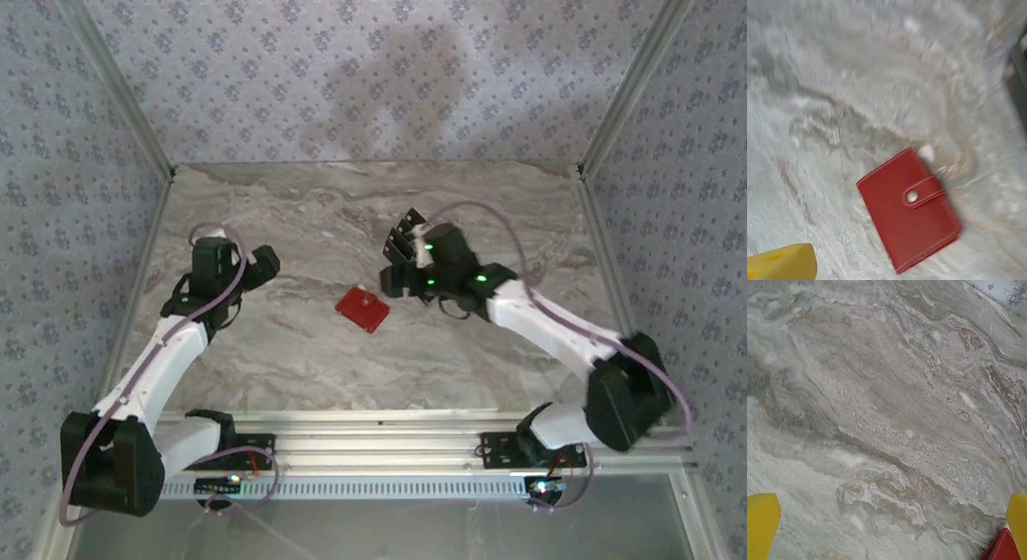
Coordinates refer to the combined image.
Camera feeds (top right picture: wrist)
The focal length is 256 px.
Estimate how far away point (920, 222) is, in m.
0.242
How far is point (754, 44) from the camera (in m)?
0.473
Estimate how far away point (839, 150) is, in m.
0.326
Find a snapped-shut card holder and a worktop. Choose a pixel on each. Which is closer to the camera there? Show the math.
Snapped-shut card holder: pixel (910, 226), depth ~ 24.5 cm
Worktop: pixel (808, 98), depth ~ 37.5 cm
Comparison: 24.5 < 37.5
Answer: snapped-shut card holder
